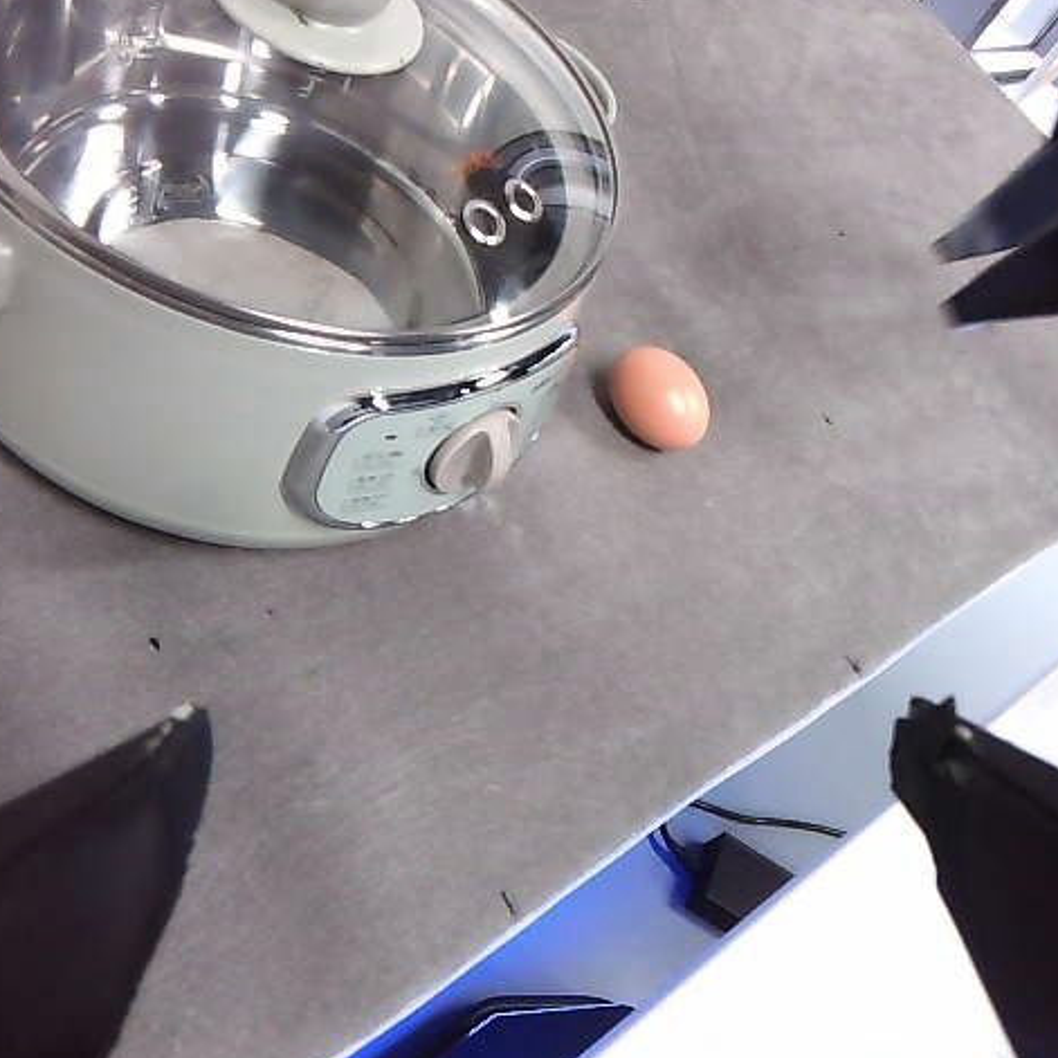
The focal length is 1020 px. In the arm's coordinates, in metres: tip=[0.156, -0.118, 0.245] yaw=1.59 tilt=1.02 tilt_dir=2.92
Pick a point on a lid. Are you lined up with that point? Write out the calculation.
Lid: at (418, 205)
Going straight down, the gripper lands at: (273, 1046)
Error right in the picture ≈ 0.003 m
Error up in the picture ≈ 0.336 m
Picture right, in the arm's axes = (cos(yaw), sin(yaw)) = (cos(1.59), sin(1.59)) = (-0.019, 1.000)
Picture up, in the arm's axes = (-sin(yaw), cos(yaw)) = (-1.000, -0.019)
Move = error right × picture right + error up × picture up = 0.003 × (-0.019, 1.000) + 0.336 × (-1.000, -0.019) = (-0.336, -0.003) m
Target = tip + move = (0.156, -0.118) + (-0.336, -0.003) = (-0.180, -0.121) m
Distance to move = √((-0.336)² + (-0.003)²) = 0.336 m
Lined up (within 0.02 m)? 0.336 ≥ 0.02, so no
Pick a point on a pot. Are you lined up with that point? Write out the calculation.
Pot: at (250, 254)
Going straight down, the gripper lands at: (273, 1046)
Error right in the picture ≈ -0.063 m
Error up in the picture ≈ 0.321 m
Picture right, in the arm's axes = (cos(yaw), sin(yaw)) = (cos(1.59), sin(1.59)) = (-0.019, 1.000)
Picture up, in the arm's axes = (-sin(yaw), cos(yaw)) = (-1.000, -0.019)
Move = error right × picture right + error up × picture up = -0.063 × (-0.019, 1.000) + 0.321 × (-1.000, -0.019) = (-0.320, -0.069) m
Target = tip + move = (0.156, -0.118) + (-0.320, -0.069) = (-0.164, -0.187) m
Distance to move = √((-0.320)² + (-0.069)²) = 0.327 m
Lined up (within 0.02 m)? 0.327 ≥ 0.02, so no
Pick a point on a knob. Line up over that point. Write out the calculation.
Knob: at (479, 452)
Going straight down, the gripper lands at: (273, 1046)
Error right in the picture ≈ 0.030 m
Error up in the picture ≈ 0.178 m
Picture right, in the arm's axes = (cos(yaw), sin(yaw)) = (cos(1.59), sin(1.59)) = (-0.019, 1.000)
Picture up, in the arm's axes = (-sin(yaw), cos(yaw)) = (-1.000, -0.019)
Move = error right × picture right + error up × picture up = 0.030 × (-0.019, 1.000) + 0.178 × (-1.000, -0.019) = (-0.179, 0.027) m
Target = tip + move = (0.156, -0.118) + (-0.179, 0.027) = (-0.023, -0.091) m
Distance to move = √((-0.179)² + 0.027²) = 0.181 m
Lined up to begin with (within 0.02 m)? 0.181 ≥ 0.02, so no
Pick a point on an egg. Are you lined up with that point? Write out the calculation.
Egg: at (659, 394)
Going straight down, the gripper lands at: (273, 1046)
Error right in the picture ≈ 0.143 m
Error up in the picture ≈ 0.303 m
Picture right, in the arm's axes = (cos(yaw), sin(yaw)) = (cos(1.59), sin(1.59)) = (-0.019, 1.000)
Picture up, in the arm's axes = (-sin(yaw), cos(yaw)) = (-1.000, -0.019)
Move = error right × picture right + error up × picture up = 0.143 × (-0.019, 1.000) + 0.303 × (-1.000, -0.019) = (-0.306, 0.137) m
Target = tip + move = (0.156, -0.118) + (-0.306, 0.137) = (-0.150, 0.019) m
Distance to move = √((-0.306)² + 0.137²) = 0.335 m
Lined up (within 0.02 m)? 0.335 ≥ 0.02, so no
